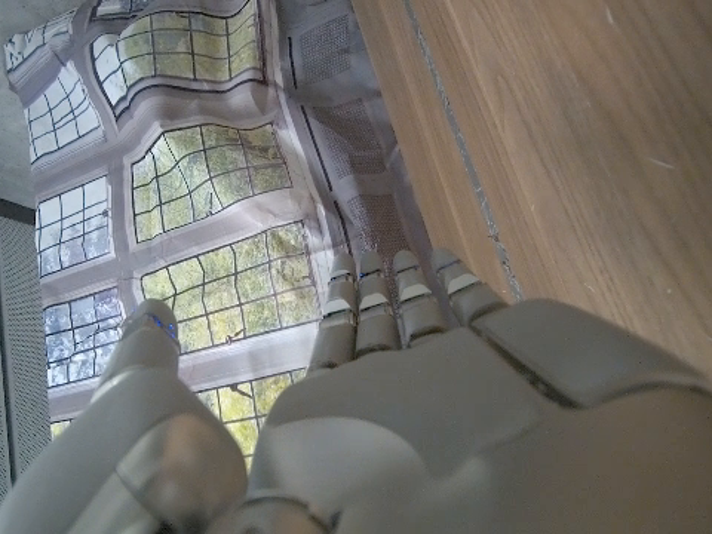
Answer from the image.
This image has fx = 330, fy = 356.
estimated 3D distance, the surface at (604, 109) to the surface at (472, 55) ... 144 mm
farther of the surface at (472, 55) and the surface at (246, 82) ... the surface at (246, 82)
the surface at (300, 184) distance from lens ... 595 mm
